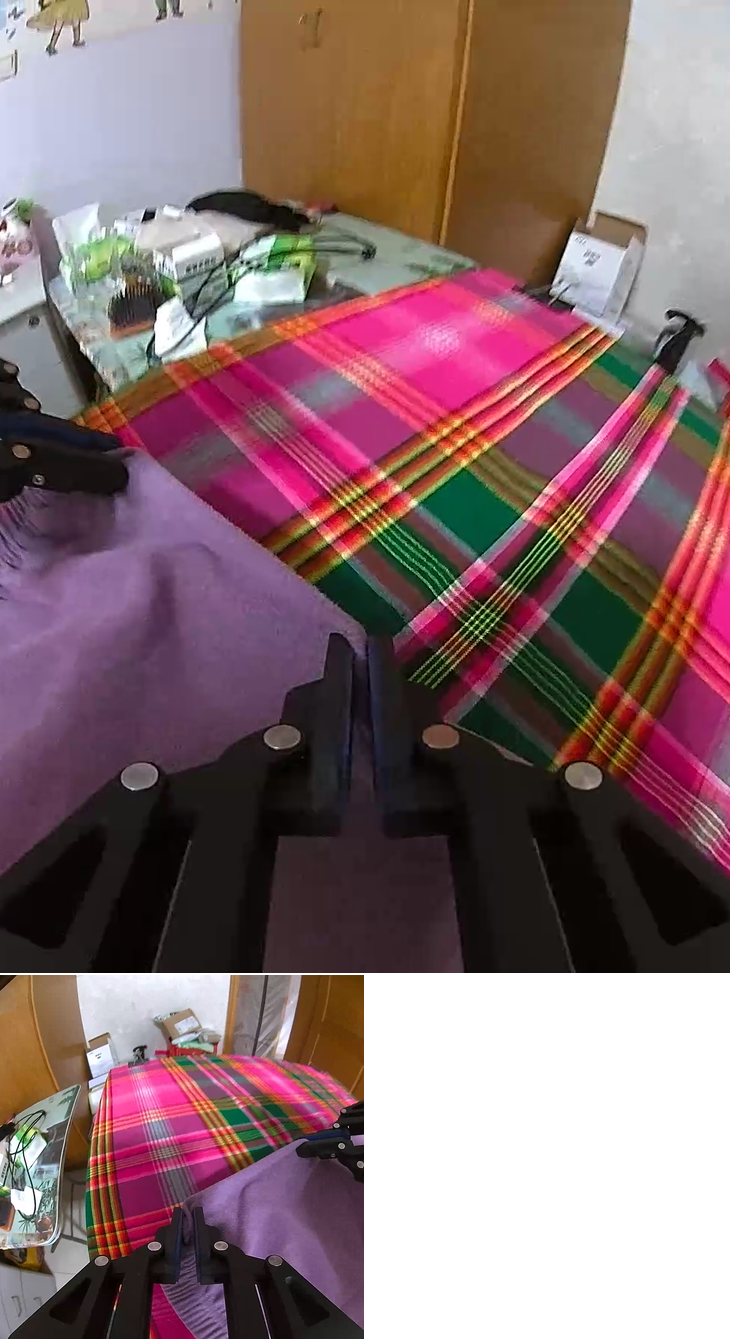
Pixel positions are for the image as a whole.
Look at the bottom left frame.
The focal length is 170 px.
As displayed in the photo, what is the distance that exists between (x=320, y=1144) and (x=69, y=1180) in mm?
1194

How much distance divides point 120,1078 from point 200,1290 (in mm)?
357

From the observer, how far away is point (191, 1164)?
178 millimetres

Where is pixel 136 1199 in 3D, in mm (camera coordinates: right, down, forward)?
(-42, 39, 156)

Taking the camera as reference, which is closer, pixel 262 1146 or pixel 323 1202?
pixel 323 1202

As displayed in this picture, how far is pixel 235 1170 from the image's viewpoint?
173mm

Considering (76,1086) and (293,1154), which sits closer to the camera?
(293,1154)

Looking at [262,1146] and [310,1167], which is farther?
[262,1146]

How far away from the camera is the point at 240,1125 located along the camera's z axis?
217 mm

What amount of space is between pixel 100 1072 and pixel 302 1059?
170.4cm

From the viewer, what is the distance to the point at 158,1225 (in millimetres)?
140

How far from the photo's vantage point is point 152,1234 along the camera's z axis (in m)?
0.136

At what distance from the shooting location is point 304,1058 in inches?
44.74

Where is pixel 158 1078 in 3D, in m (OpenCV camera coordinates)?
(-0.044, -0.145, 0.297)

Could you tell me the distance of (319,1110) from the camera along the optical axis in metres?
0.258

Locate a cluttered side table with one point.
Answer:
(23, 1171)

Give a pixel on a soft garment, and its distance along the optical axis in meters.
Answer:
(289, 1227), 0.120 meters

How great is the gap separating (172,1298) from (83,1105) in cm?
101.5

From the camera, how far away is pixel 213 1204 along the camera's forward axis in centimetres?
13.2
